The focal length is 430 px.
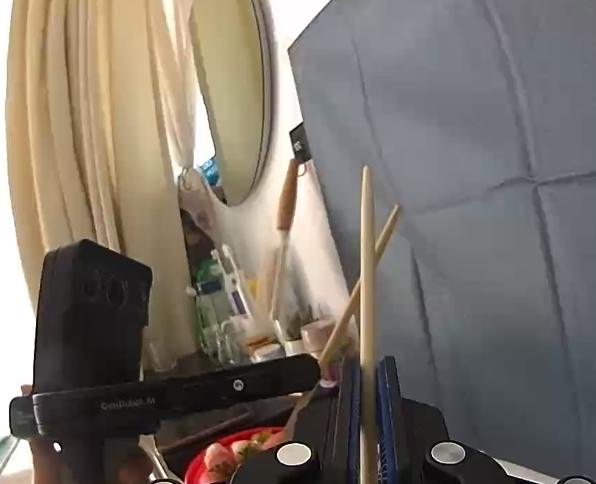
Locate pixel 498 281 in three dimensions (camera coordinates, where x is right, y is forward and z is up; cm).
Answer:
(18.8, 37.0, -3.6)

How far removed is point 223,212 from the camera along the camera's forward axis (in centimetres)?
114.6

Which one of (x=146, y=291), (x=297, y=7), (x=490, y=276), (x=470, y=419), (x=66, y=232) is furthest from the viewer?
(x=66, y=232)

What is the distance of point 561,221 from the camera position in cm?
29.2

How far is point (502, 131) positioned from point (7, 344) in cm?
123.3

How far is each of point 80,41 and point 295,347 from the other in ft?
3.47

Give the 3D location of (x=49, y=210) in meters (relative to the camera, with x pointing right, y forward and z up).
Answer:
(-0.661, 0.987, 0.089)

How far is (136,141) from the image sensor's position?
3.828 feet

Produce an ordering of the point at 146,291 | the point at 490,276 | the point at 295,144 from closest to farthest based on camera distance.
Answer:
the point at 146,291, the point at 490,276, the point at 295,144

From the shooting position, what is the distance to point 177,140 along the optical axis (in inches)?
50.34

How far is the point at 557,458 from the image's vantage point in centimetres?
33.1

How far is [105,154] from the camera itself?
1.09m

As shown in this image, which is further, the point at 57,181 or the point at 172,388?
the point at 57,181

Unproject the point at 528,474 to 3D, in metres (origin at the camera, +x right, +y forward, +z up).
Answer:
(0.246, 0.366, -0.256)

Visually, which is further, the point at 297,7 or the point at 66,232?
the point at 66,232

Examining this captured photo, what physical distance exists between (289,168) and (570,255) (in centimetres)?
46.6

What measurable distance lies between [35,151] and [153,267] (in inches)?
18.70

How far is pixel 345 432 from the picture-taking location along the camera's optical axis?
3.36 inches

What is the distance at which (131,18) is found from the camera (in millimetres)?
1171

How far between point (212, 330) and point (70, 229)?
18.48 inches

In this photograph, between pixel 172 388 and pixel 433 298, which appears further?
pixel 433 298

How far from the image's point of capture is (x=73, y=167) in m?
1.03

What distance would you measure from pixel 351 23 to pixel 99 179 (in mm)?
828
